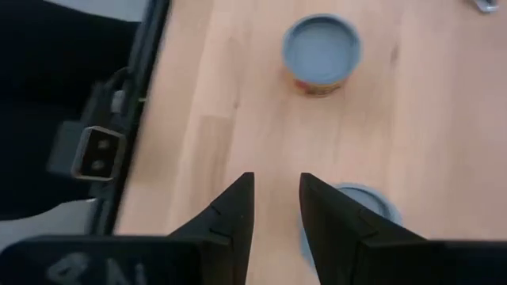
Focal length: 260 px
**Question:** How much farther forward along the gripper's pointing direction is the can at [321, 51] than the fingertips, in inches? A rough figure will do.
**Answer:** Something like 5 inches.

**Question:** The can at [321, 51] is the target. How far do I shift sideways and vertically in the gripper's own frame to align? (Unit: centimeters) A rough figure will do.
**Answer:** Move the gripper 5 centimeters right and 5 centimeters up.

